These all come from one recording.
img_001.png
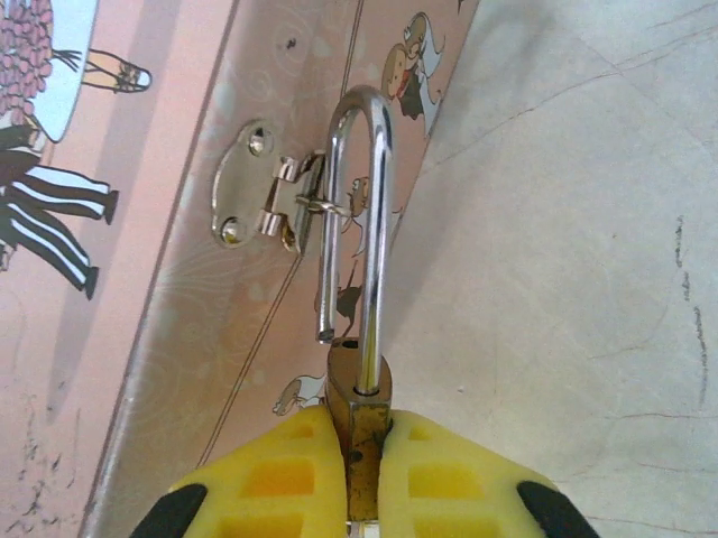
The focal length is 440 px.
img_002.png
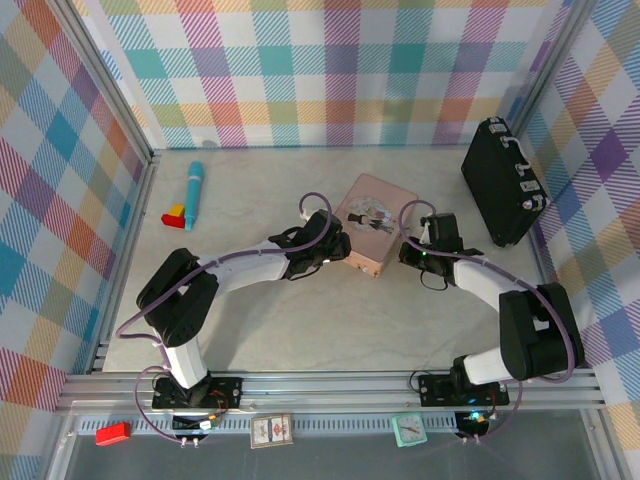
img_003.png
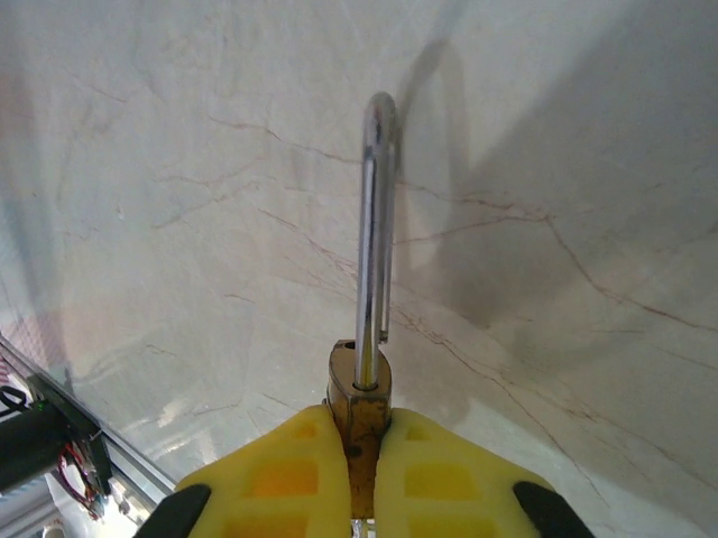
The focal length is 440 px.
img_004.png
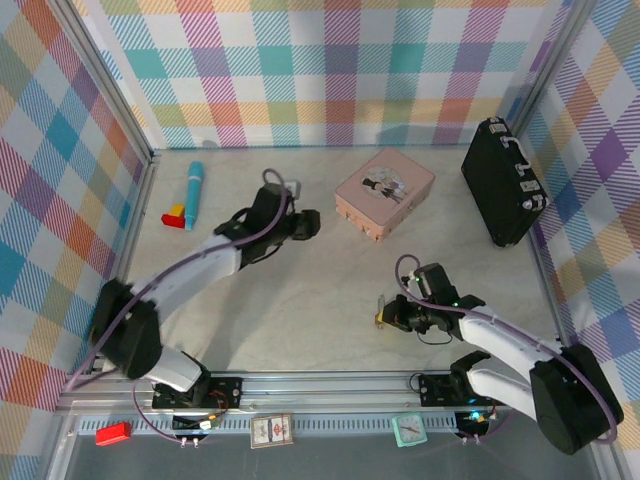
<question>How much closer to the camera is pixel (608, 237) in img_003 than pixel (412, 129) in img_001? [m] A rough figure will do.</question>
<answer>0.05 m</answer>
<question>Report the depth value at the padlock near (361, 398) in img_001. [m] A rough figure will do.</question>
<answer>0.08 m</answer>
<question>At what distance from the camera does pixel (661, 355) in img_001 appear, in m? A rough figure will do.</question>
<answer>0.11 m</answer>
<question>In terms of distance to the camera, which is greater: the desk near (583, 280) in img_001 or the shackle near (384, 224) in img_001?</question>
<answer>The desk</answer>
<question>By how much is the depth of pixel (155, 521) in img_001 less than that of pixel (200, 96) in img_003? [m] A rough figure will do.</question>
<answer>0.08 m</answer>
